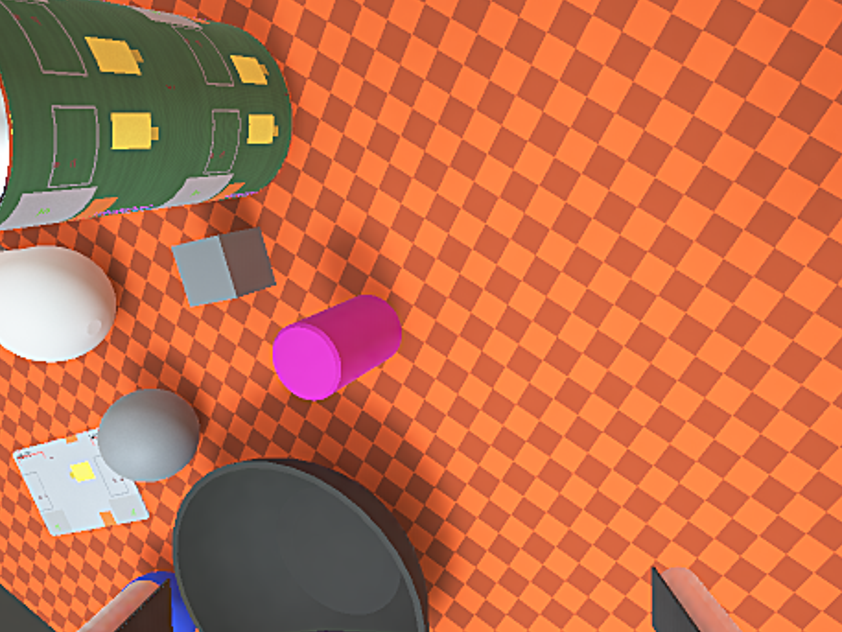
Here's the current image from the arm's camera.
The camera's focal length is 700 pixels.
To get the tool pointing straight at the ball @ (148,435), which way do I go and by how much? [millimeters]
Left: 125 mm, up: 0 mm.
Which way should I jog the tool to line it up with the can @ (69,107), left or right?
Left.
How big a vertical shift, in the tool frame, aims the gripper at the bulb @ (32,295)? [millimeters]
Up: 61 mm.
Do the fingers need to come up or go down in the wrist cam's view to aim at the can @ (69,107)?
Up.
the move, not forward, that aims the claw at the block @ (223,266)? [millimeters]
Left: 83 mm, up: 73 mm.
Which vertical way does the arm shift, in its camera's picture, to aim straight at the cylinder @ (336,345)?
Up.
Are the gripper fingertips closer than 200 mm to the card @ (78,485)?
No.
